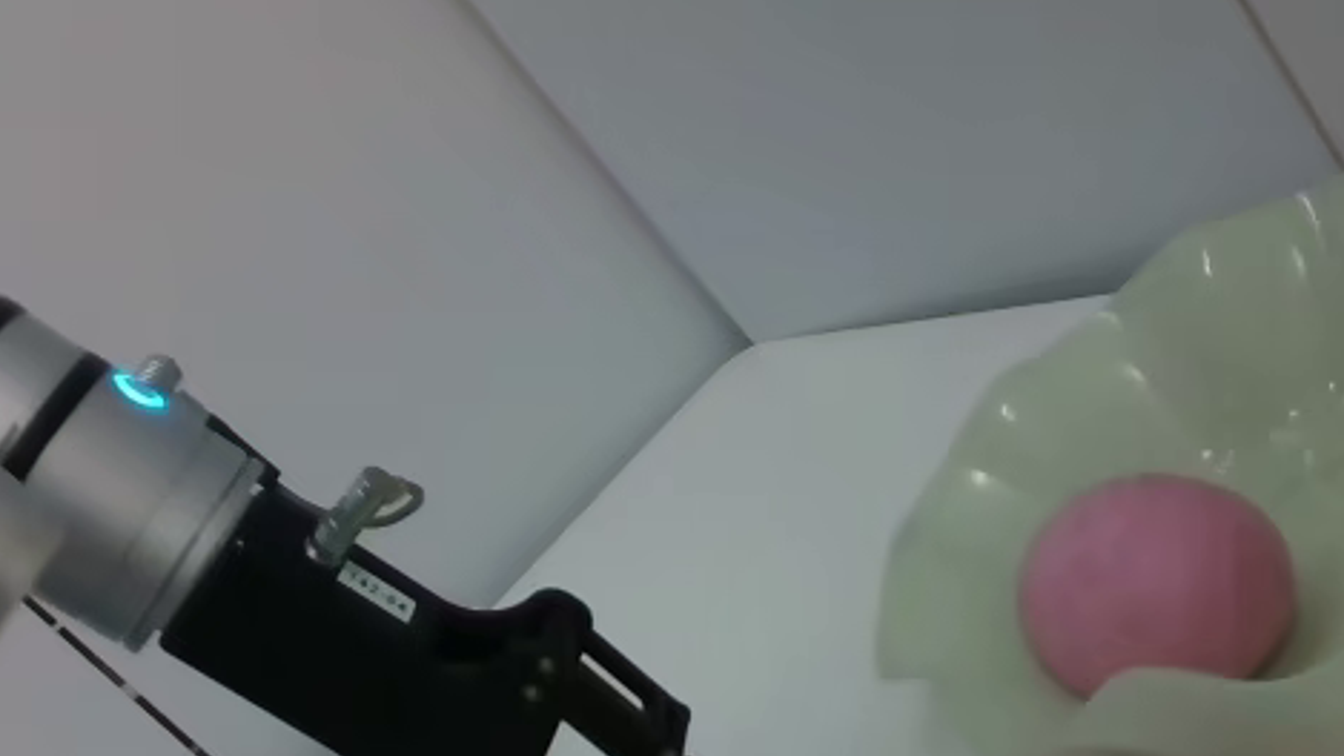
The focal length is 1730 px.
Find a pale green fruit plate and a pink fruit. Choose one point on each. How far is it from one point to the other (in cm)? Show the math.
Pale green fruit plate: pixel (1250, 362), depth ≈ 50.4 cm
Pink fruit: pixel (1162, 568), depth ≈ 41.2 cm
Offset in the image plane ≈ 8.1 cm
Depth offset = 50.4 - 41.2 = 9.2 cm
Straight-line distance = √(offset in the image plane² + depth offset²) = √(8.1² + 9.2²) = 12.3 cm
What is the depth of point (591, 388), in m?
0.909
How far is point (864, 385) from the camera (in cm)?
76.9
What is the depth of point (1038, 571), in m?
0.437
